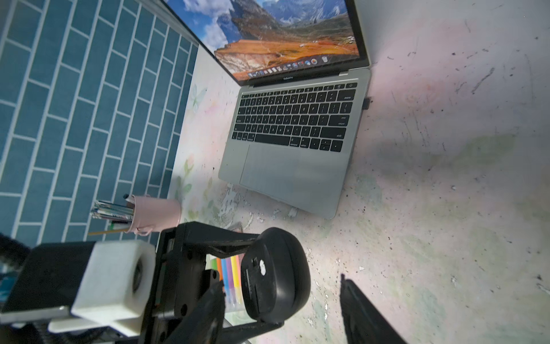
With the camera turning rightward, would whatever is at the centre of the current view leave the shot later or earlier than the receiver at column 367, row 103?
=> earlier
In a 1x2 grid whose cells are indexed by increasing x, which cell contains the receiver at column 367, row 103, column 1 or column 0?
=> column 1
